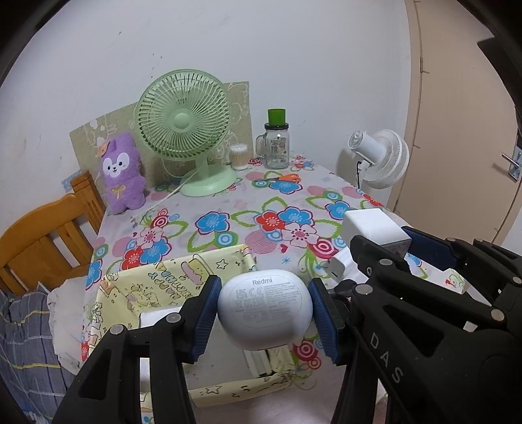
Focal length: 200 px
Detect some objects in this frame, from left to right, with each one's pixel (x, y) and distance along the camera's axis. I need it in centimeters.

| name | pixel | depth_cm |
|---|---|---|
| purple plush toy | [125, 186] | 43.9 |
| green desk fan | [183, 115] | 32.9 |
| cotton swab container | [239, 154] | 58.6 |
| glass mason jar | [272, 146] | 56.1 |
| orange scissors | [295, 178] | 55.5 |
| white box | [374, 224] | 13.1 |
| white fan | [385, 156] | 70.2 |

